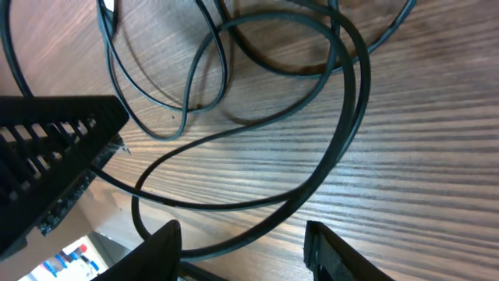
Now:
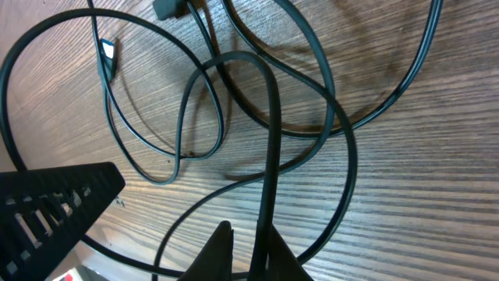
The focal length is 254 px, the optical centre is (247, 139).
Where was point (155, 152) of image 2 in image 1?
[160, 109]
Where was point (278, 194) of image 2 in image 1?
[281, 140]
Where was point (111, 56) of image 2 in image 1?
[111, 9]
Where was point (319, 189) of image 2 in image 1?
[321, 131]
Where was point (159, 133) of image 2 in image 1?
[163, 88]
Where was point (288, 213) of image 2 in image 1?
[290, 159]
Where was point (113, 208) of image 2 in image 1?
[120, 171]
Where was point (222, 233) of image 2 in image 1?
on the gripper
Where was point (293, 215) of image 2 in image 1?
[295, 161]
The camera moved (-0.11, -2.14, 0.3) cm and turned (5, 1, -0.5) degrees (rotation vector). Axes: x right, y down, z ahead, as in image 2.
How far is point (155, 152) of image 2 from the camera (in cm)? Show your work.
In image 1: (160, 109)
Lens distortion: small
With the camera's turn undone = (160, 109) rotated by (-5, -1, 0.5) degrees = (156, 130)
Parallax in y = 130 − 152 = -22 px
Pixels from centre = 130 − 139 = -9 px
Depth = (focal length × move down − pixels from centre × move ahead) ÷ parallax = (254 × (-2.14) − (-9) × 0.3) ÷ (-22) = (-543.56 − (-2.7)) ÷ (-22) = -540.86 ÷ (-22) = 24.6 cm
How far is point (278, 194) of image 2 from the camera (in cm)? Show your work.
In image 1: (281, 140)
Lens distortion: small
With the camera's turn undone = (281, 140) rotated by (-5, -1, 0.5) degrees = (277, 162)
Parallax in y = 162 − 194 = -32 px
Pixels from centre = 162 − 139 = 23 px
Depth = (focal length × move down − pixels from centre × move ahead) ÷ parallax = (254 × (-2.14) − 23 × 0.3) ÷ (-32) = (-543.56 − 6.9) ÷ (-32) = -550.46 ÷ (-32) = 17.2 cm
